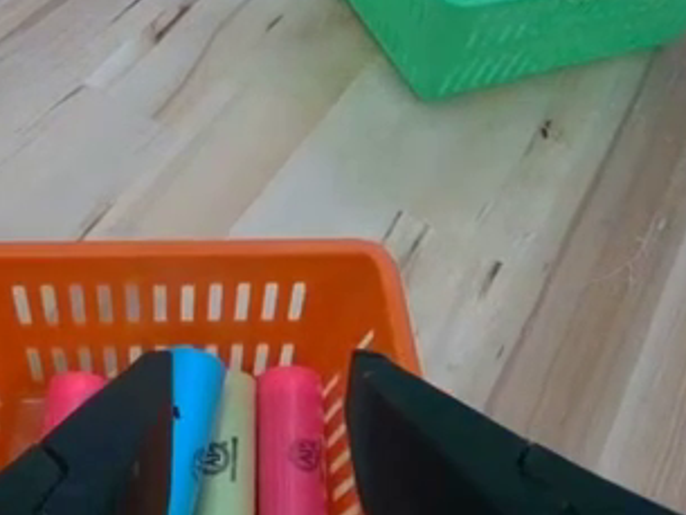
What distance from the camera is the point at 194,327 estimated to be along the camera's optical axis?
18.9cm

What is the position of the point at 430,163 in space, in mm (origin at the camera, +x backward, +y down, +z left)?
(-281, -35, -31)

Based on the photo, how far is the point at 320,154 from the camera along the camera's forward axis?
0.900 feet

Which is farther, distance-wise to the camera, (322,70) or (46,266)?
(322,70)

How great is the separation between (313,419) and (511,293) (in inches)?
3.63

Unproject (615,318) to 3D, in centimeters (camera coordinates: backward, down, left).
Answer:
(-25.6, 2.0, -8.6)

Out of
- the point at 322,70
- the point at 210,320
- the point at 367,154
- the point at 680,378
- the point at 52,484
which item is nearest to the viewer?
the point at 52,484

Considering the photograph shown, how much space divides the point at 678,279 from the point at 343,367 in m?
0.137

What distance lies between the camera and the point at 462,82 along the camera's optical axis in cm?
29.2

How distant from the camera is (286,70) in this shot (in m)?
0.296

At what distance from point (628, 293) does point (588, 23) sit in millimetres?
104

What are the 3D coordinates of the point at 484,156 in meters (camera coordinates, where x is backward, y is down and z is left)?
(-0.288, -0.038, -0.051)

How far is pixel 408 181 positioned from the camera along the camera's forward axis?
10.78 inches

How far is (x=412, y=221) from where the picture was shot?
0.866ft

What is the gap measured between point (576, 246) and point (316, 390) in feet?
0.392

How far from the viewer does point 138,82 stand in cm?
27.9

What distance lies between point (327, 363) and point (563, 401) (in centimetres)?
8.0

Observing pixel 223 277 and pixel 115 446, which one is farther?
pixel 223 277

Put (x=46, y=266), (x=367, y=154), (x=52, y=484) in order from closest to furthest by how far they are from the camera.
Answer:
(x=52, y=484) < (x=46, y=266) < (x=367, y=154)

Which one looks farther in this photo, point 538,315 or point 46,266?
point 538,315

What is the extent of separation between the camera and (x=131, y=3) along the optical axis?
30.5 centimetres

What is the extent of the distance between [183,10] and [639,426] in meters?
0.232

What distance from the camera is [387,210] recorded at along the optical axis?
0.265 m
